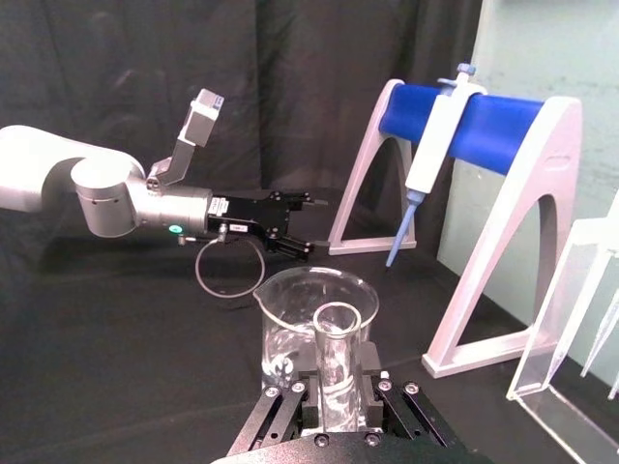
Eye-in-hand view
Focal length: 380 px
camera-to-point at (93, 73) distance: 28.4 inches
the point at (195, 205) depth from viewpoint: 17.5 inches
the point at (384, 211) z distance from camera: 41.2 inches
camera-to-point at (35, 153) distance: 16.8 inches
